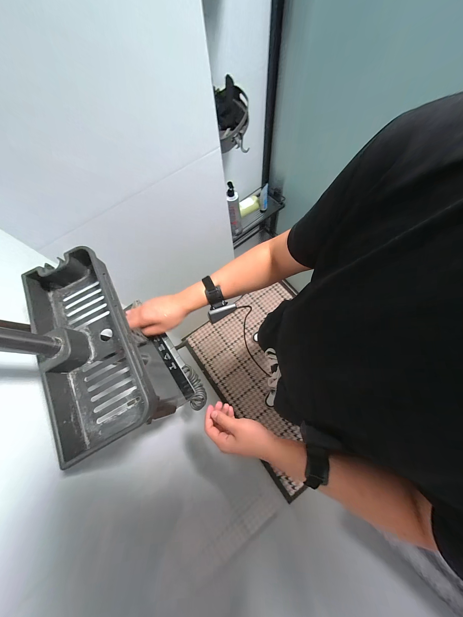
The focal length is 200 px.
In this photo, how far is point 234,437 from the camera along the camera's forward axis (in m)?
0.394

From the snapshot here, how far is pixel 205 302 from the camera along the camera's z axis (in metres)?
0.463

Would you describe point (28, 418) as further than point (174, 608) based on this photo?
No

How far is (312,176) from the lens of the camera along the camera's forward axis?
753mm

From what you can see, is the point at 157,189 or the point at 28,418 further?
the point at 157,189

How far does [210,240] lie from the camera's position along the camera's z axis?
880mm

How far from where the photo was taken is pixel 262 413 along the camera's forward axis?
135.5cm

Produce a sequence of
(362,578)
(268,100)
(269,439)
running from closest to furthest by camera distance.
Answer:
(269,439) < (362,578) < (268,100)

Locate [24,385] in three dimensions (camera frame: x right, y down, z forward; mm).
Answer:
(-270, 100, 266)

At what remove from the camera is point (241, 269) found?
444 millimetres

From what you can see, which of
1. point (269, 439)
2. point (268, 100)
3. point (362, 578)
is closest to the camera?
point (269, 439)

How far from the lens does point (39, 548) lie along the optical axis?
190 mm

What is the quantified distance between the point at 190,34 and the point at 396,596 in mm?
1559

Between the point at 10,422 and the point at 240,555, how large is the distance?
1.000 metres

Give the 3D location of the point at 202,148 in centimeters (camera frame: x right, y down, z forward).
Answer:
(-8.2, -45.0, 57.5)

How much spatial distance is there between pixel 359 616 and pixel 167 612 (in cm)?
55.5

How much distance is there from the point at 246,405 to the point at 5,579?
1331 millimetres

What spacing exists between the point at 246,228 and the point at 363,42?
69.2cm

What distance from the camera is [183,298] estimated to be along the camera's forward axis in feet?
1.540

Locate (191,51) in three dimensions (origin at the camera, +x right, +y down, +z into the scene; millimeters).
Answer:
(-82, -529, 421)

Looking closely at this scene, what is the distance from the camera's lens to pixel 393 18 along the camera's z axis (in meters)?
0.392

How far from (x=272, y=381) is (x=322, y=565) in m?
0.728

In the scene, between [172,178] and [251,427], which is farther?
[172,178]
